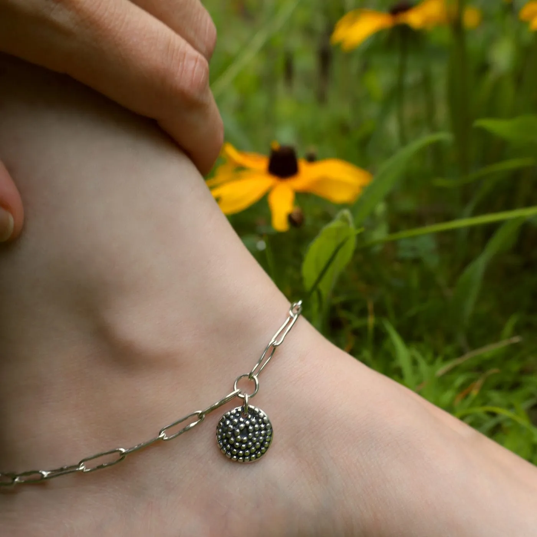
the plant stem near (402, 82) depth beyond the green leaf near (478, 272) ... 6.7 cm
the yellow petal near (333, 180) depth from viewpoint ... 33.5 cm
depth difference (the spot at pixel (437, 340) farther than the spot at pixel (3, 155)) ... 7.7 cm
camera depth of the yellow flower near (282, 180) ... 33.1 cm
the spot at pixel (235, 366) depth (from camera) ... 26.6 cm
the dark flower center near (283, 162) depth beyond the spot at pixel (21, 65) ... 7.4 cm
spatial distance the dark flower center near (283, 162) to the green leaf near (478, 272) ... 7.8 cm
